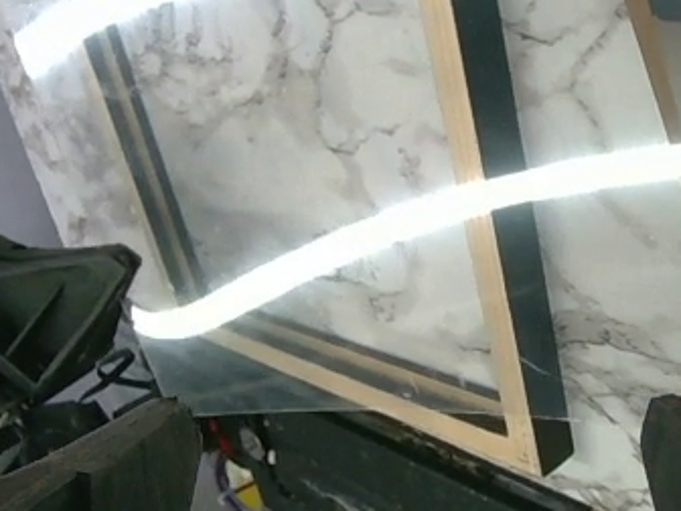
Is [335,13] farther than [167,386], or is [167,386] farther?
[167,386]

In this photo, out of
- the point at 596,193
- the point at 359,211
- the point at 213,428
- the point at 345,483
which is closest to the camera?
the point at 596,193

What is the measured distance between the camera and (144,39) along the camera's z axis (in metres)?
0.483

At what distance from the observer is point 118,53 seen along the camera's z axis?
1.706 ft

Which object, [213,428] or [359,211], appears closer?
[359,211]

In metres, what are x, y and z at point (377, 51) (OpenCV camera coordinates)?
(0.015, -0.079, 0.315)

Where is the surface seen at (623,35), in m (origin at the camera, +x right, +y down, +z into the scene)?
(0.081, -0.063, 0.222)

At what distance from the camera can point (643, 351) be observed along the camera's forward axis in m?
0.260

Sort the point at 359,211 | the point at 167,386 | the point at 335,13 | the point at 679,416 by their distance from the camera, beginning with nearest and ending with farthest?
the point at 679,416 < the point at 335,13 < the point at 359,211 < the point at 167,386

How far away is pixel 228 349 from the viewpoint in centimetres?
56.8

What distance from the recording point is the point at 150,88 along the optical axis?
1.647 feet

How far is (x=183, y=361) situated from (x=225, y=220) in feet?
0.659

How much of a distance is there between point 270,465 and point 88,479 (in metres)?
0.501

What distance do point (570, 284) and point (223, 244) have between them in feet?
0.912

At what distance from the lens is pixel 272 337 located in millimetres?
500

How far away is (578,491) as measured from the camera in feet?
1.038

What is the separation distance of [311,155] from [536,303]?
14.6cm

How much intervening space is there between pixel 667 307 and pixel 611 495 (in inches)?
3.85

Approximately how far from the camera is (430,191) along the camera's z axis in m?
0.322

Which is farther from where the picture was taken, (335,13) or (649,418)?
(335,13)

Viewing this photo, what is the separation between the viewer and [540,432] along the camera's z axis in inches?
11.67

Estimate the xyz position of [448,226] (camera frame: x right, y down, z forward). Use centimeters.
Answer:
(4.4, -1.2, 32.0)

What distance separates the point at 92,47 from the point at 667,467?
1.646 feet
